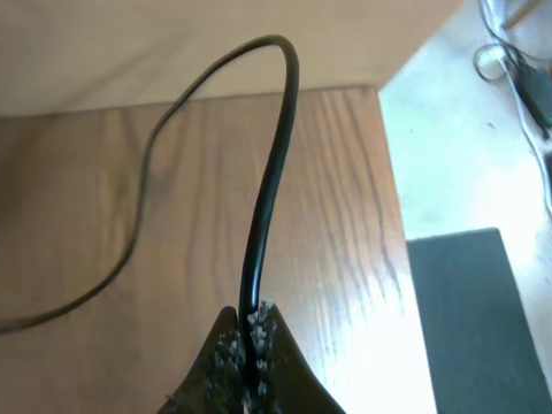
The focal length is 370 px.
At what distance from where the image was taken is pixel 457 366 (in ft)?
4.352

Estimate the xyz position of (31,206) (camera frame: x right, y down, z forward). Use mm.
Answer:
(-231, 0, 330)

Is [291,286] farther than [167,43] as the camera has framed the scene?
Yes

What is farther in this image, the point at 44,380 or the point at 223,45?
the point at 44,380

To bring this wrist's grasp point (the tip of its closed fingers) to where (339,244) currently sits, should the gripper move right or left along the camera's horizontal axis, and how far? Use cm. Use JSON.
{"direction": "right", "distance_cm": 7.1}

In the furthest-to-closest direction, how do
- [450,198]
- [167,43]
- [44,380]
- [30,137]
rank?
1. [450,198]
2. [30,137]
3. [44,380]
4. [167,43]

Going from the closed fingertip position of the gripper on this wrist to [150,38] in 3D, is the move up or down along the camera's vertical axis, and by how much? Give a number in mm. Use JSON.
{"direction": "up", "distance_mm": 155}

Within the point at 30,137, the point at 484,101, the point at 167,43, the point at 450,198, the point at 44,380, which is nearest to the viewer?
the point at 167,43

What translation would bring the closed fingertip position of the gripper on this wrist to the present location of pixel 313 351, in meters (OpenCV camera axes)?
(0.044, 0.102, 0.262)

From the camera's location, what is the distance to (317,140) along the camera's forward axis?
15.25 inches

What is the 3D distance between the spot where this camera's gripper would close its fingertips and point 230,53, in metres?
0.254

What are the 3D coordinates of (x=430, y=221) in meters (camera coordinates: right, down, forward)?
(0.559, 0.052, 1.420)

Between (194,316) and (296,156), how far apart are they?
0.184 meters

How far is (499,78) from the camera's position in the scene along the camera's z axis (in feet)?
5.223

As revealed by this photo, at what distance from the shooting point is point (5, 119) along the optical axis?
1.108 feet

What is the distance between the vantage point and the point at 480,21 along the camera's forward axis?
1.618 meters

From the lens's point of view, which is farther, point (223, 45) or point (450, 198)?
point (450, 198)

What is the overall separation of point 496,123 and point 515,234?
1.437 ft

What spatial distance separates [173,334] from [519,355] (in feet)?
4.797

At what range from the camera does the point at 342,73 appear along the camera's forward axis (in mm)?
367

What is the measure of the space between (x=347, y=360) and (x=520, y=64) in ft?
5.645

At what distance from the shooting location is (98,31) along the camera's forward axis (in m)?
0.238

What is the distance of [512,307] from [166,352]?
1.442 metres

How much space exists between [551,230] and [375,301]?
1488mm

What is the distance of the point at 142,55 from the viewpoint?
276 millimetres

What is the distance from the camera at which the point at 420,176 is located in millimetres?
1445

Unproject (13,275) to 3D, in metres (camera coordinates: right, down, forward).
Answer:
(-0.241, 0.063, 0.319)
